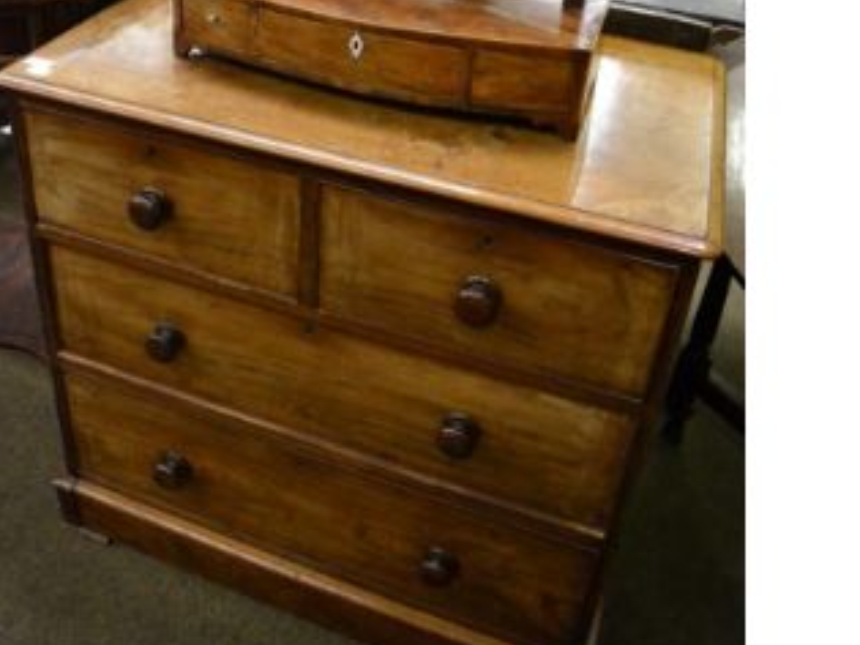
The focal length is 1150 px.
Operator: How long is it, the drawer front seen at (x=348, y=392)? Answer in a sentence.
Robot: In the real world, the longest dimension of the drawer front seen at (x=348, y=392) is about 2.9 ft.
